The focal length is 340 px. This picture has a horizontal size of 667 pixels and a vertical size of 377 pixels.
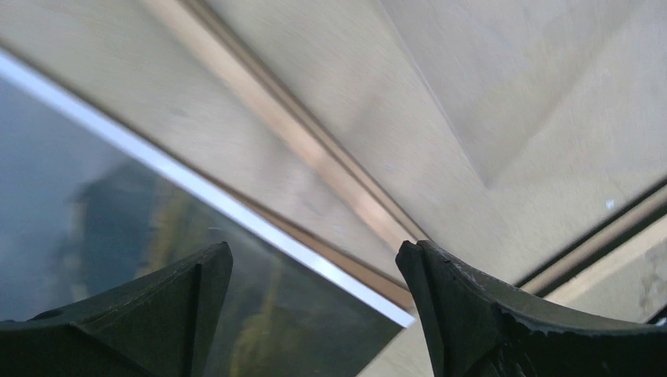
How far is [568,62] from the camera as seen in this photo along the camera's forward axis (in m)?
0.196

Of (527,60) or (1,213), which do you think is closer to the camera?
(527,60)

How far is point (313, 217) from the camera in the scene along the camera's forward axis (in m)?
0.228

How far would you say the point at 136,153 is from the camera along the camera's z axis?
0.211 metres

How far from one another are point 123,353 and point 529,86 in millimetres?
228

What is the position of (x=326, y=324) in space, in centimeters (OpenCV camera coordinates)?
(-0.9, 10.0, 25.2)

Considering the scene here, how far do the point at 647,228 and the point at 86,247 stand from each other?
1.276ft

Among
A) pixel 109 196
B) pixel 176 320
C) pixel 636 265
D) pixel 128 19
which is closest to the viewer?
pixel 176 320

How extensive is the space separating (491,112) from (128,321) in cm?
20.7

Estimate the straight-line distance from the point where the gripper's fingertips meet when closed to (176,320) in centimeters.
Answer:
6.5

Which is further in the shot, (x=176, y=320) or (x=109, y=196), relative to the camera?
(x=109, y=196)

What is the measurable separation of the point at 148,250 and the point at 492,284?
0.735 ft

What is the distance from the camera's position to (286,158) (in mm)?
215

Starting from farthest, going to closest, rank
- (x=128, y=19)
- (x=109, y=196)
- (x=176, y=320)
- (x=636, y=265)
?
(x=636, y=265) → (x=109, y=196) → (x=128, y=19) → (x=176, y=320)

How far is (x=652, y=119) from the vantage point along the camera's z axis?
20.7 cm

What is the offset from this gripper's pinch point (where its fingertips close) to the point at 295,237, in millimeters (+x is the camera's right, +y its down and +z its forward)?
(-22, 6, 83)

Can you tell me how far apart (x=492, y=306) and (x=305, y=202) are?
6.27 inches

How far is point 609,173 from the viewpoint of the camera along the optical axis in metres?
0.218

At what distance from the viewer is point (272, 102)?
0.203m

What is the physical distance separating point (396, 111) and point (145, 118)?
0.154 m

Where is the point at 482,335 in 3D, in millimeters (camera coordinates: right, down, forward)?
(34, 34, 79)

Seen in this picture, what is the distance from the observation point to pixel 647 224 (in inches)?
9.05

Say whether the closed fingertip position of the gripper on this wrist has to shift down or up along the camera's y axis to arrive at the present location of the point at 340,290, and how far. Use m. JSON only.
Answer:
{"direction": "down", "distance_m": 0.046}

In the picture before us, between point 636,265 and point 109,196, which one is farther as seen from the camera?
point 636,265

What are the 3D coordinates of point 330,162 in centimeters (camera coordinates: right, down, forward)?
(-0.5, -1.8, 21.5)

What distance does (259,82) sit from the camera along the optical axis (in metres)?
0.199

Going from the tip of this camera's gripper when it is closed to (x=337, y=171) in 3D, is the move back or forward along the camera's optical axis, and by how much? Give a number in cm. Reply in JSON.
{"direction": "forward", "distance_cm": 6.9}
